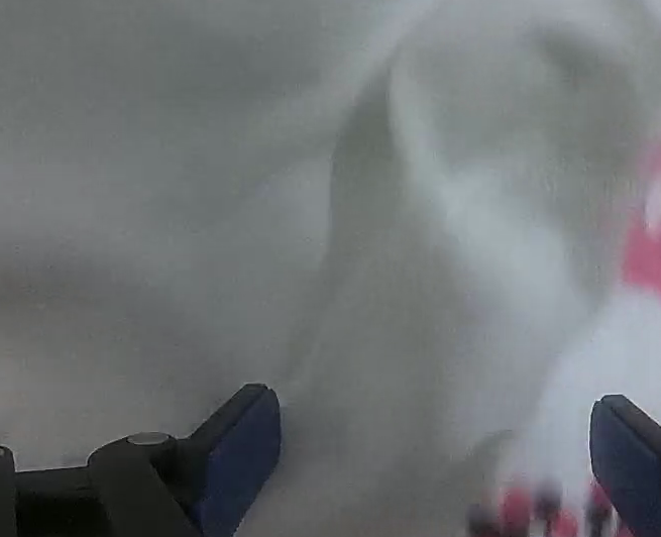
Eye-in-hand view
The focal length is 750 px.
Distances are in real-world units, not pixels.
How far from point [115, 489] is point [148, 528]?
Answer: The actual distance between point [148, 528] and point [115, 489] is close to 0.5 inches.
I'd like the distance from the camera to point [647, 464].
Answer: The distance from the camera to point [647, 464] comes out to 4.1 inches.
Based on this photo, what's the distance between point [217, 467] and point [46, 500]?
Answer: The segment joining point [217, 467] and point [46, 500] has a length of 1.1 inches.
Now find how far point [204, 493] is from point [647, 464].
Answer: In the real scene, point [647, 464] and point [204, 493] are separated by 2.6 inches, point to point.
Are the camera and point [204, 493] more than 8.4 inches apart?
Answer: no
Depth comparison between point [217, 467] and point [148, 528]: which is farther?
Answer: Between point [217, 467] and point [148, 528], the one lying at greater depth is point [217, 467].
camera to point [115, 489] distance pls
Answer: Point [115, 489] sits 3.6 inches from the camera.
